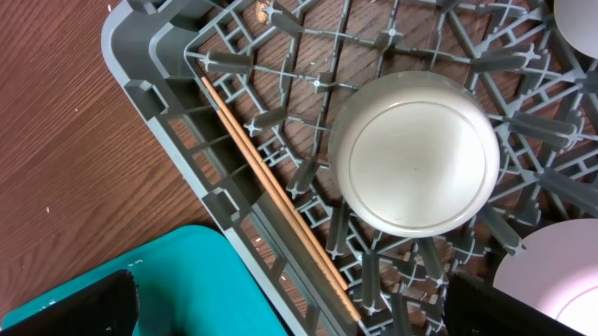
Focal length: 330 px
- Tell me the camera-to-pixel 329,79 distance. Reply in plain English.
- Roughly 28.5 cm.
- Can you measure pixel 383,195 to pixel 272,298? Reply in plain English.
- Estimated: 11.5 cm.
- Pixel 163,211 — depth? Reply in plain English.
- Approximately 36.4 cm.
